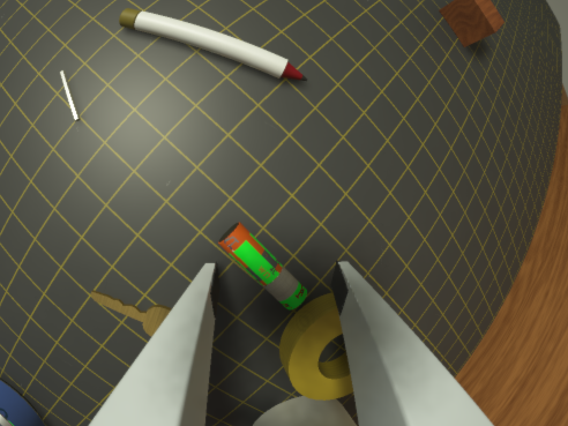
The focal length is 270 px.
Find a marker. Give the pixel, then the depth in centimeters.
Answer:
(209, 42), 11.3 centimeters

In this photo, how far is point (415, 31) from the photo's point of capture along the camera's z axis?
16.1cm

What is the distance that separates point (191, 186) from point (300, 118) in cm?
6.7

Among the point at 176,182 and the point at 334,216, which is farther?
the point at 334,216

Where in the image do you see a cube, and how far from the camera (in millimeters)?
(472, 16), 148 millimeters

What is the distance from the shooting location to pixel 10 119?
0.09 meters

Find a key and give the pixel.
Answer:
(134, 312)

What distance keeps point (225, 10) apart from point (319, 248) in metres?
0.14

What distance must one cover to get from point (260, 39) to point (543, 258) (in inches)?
24.33

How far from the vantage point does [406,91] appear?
159 mm

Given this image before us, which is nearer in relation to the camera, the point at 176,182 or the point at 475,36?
the point at 176,182

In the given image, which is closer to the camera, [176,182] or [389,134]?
[176,182]

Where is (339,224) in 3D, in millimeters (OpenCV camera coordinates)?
(31, 6, 150)

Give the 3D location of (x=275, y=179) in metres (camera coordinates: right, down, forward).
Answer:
(-0.004, -0.017, 0.138)

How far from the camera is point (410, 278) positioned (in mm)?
168

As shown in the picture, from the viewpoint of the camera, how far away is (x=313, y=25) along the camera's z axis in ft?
0.45

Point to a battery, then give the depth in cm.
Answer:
(262,266), 12.4 cm

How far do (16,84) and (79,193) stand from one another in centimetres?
8.4

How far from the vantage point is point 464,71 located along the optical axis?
17.8 cm

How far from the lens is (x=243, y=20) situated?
12.7 centimetres

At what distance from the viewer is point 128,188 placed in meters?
0.12
